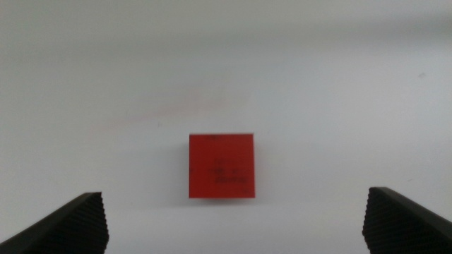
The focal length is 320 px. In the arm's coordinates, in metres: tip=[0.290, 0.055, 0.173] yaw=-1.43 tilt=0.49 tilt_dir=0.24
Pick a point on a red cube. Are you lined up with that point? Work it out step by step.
Red cube: at (222, 166)
Where the gripper would land: (243, 188)
Offset right in the image ≈ -0.018 m
Offset up in the image ≈ 0.018 m
Image right, in the arm's axes = (cos(yaw), sin(yaw)) = (cos(-1.43), sin(-1.43)) = (0.140, -0.990)
Image up, in the arm's axes = (-sin(yaw), cos(yaw)) = (0.990, 0.140)
Move = offset right · image right + offset up · image up = -0.018 · (0.140, -0.990) + 0.018 · (0.990, 0.140) = (0.015, 0.020) m
New position = tip + move = (0.290, 0.055) + (0.015, 0.020) = (0.305, 0.075) m
Length of the move = √(0.015² + 0.020²) = 0.025 m
Lined up (within 0.02 m)? 0.025 ≥ 0.02, so no
